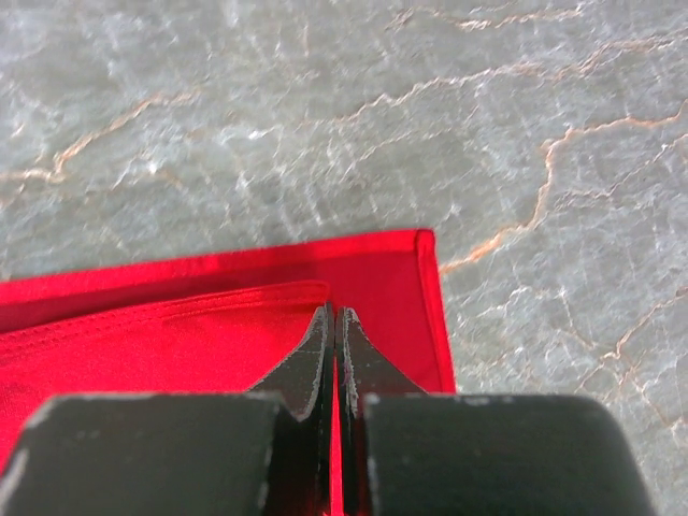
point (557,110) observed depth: 221 millimetres
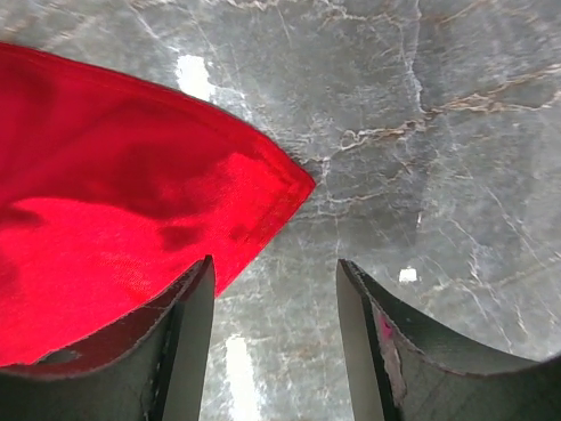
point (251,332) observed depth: 184 millimetres
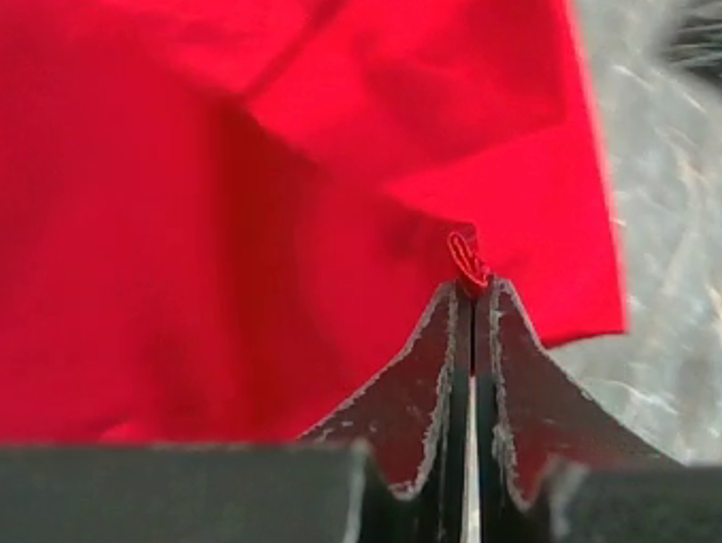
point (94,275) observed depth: 228 millimetres
